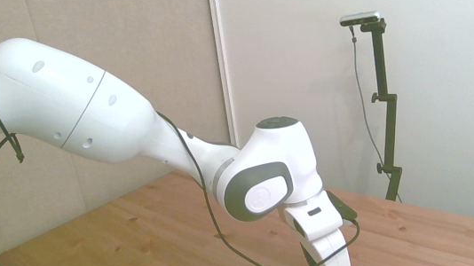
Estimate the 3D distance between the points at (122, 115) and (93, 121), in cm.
3.2
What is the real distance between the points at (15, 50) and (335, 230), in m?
0.473
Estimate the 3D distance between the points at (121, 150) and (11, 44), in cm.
16.1
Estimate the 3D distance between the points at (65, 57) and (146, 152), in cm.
18.2
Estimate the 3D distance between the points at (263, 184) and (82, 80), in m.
0.272
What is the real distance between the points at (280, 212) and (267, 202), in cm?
8.9
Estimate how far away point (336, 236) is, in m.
0.531
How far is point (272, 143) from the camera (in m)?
0.524
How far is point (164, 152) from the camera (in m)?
0.554
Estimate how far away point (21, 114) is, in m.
0.370
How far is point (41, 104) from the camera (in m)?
0.371
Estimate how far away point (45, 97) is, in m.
0.371
